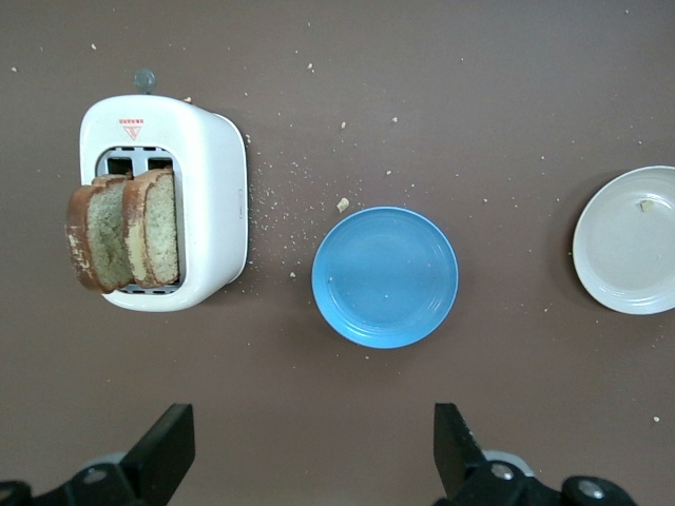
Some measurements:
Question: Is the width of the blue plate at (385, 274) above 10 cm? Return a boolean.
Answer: true

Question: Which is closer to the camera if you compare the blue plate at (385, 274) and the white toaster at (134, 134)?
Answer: white toaster

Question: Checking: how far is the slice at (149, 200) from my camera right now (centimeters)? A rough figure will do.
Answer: 35

